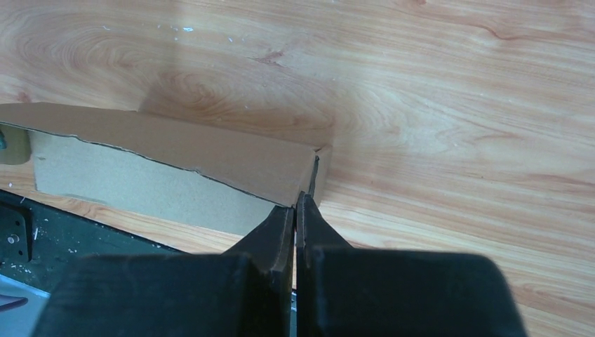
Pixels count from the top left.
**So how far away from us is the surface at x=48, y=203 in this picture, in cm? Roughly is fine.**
The surface at x=48, y=203 sits about 33 centimeters away.

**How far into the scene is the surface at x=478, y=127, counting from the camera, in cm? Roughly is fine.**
Roughly 22 centimeters from the viewpoint.

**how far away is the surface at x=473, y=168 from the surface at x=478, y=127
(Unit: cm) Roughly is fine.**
Straight line: 3 centimeters.

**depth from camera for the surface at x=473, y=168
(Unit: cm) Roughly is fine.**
Depth: 22 centimeters.

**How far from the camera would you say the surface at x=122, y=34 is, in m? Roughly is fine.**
About 0.26 meters.

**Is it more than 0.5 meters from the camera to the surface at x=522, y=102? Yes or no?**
no

